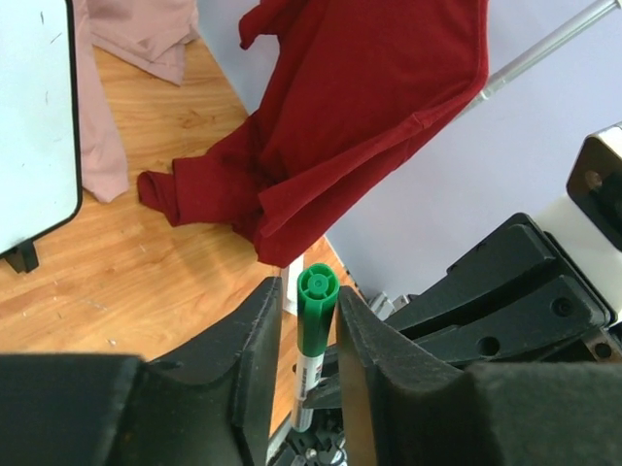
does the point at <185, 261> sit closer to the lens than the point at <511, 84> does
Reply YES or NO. YES.
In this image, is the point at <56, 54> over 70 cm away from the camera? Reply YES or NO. NO.
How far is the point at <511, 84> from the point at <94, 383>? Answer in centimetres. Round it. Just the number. 74
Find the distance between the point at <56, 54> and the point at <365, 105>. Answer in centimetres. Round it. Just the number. 29
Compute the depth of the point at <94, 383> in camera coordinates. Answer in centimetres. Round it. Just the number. 3
